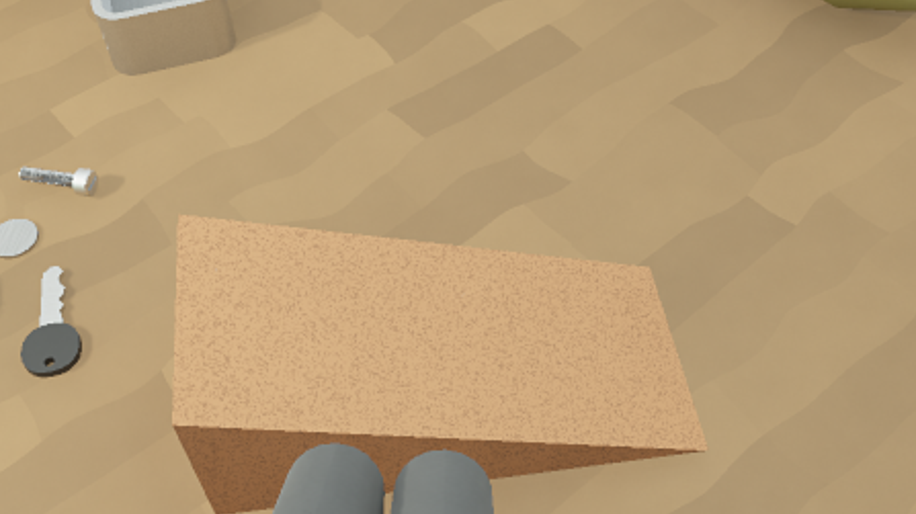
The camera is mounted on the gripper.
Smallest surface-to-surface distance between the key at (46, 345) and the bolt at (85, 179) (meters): 0.036 meters
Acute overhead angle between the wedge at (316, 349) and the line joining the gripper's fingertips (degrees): 10 deg
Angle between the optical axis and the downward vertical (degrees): 37 deg
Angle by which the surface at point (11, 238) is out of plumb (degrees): 90 deg
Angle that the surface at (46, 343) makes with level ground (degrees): 0 deg
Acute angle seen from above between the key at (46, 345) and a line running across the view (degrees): 78 deg
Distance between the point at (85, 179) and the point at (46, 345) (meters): 0.076 meters
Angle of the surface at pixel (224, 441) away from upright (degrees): 0 deg
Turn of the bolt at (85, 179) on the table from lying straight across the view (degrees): 11 deg
